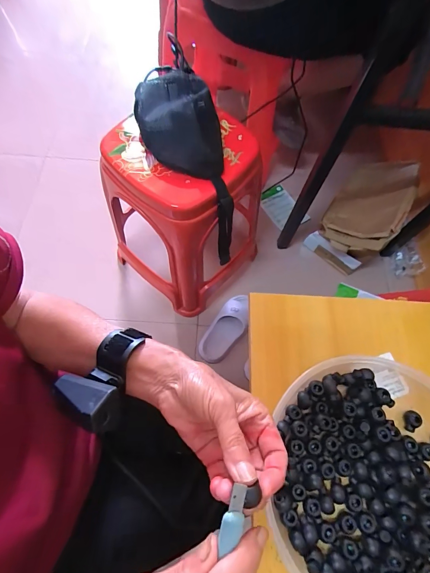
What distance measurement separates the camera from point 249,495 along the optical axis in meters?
0.20

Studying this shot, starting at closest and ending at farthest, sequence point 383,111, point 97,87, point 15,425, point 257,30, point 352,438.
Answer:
1. point 15,425
2. point 352,438
3. point 383,111
4. point 257,30
5. point 97,87

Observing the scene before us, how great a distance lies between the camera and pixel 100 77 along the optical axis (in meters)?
1.21

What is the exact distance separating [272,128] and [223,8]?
425 millimetres

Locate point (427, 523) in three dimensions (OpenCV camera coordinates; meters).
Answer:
(0.200, 0.224, 0.291)

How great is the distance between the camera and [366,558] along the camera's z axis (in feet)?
0.95

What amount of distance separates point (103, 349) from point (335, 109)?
38.25 inches

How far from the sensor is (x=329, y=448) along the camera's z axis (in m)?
0.32

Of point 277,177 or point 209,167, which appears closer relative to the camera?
point 209,167

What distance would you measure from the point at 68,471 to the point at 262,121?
935 mm

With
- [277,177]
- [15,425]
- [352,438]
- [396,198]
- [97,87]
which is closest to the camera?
[15,425]

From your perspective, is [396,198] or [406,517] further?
[396,198]

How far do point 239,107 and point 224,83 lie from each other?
0.36 metres

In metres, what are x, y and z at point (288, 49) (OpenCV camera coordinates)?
(0.200, -0.646, 0.812)

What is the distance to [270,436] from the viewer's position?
0.24 metres

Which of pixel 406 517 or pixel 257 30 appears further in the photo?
pixel 257 30

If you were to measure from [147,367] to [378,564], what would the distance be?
283 mm

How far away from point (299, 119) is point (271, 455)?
0.97 metres

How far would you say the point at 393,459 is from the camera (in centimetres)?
30.8

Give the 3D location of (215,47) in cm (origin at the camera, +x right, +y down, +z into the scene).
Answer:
(0.0, -60.4, 75.1)

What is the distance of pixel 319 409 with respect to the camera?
13.15 inches

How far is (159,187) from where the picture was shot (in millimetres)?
560

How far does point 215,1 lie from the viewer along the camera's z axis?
0.58 metres
